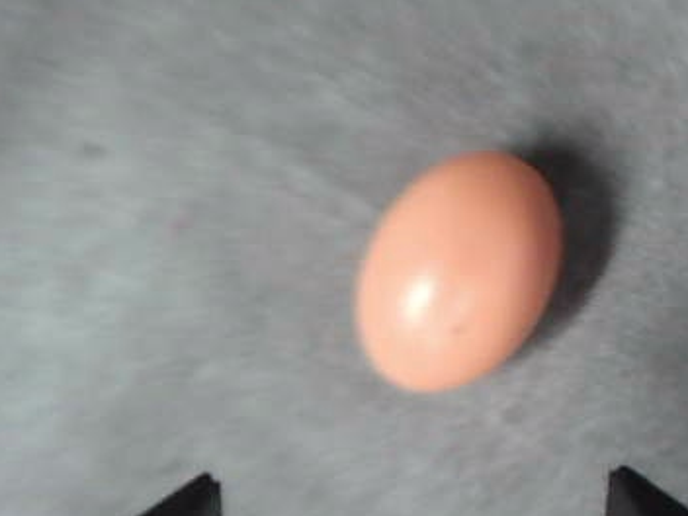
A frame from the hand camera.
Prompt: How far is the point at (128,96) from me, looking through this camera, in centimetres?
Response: Estimated at 28.3 centimetres.

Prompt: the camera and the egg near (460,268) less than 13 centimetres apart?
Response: no

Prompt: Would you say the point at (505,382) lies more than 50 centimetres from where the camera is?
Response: no

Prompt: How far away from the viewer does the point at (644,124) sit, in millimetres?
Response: Close to 212 millimetres.

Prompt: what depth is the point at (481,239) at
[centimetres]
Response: 18.9 centimetres from the camera.

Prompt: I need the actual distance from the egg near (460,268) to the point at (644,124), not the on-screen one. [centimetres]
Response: roughly 6.4 centimetres

